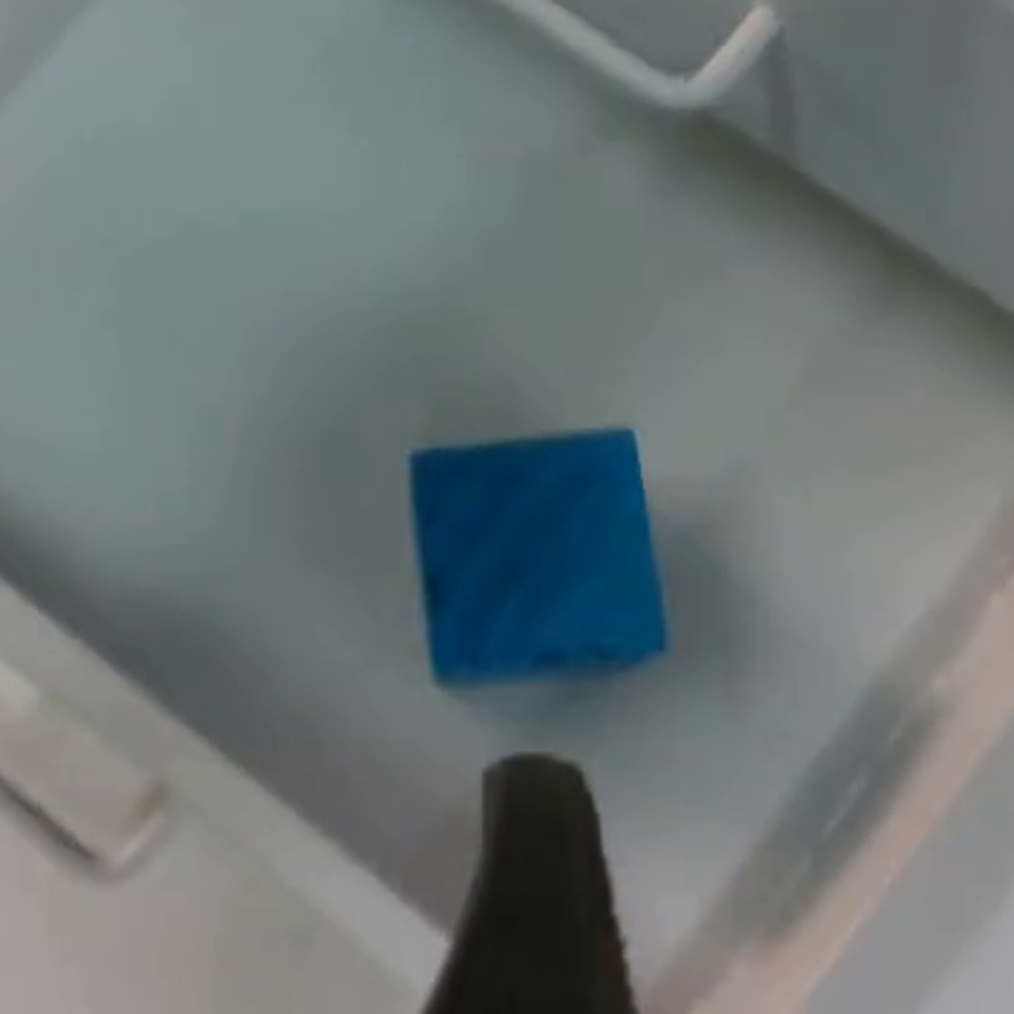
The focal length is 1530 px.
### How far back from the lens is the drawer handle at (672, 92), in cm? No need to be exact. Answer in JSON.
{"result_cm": 29}

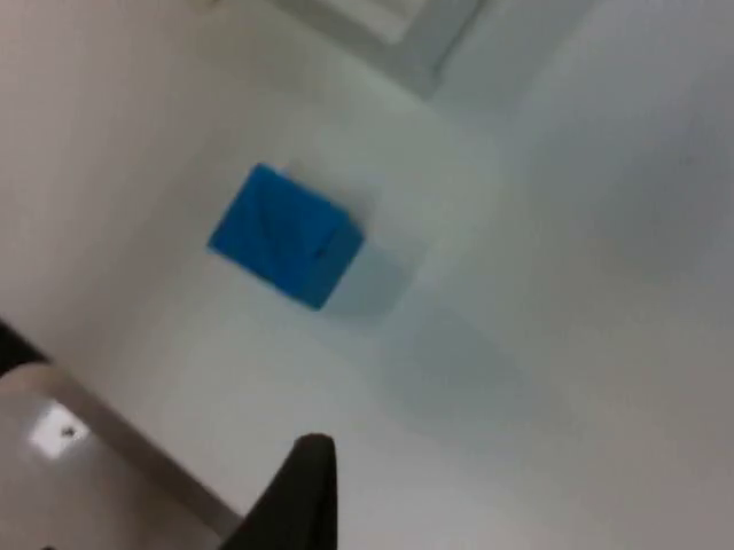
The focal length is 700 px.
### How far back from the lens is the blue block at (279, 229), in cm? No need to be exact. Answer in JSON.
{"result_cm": 32}

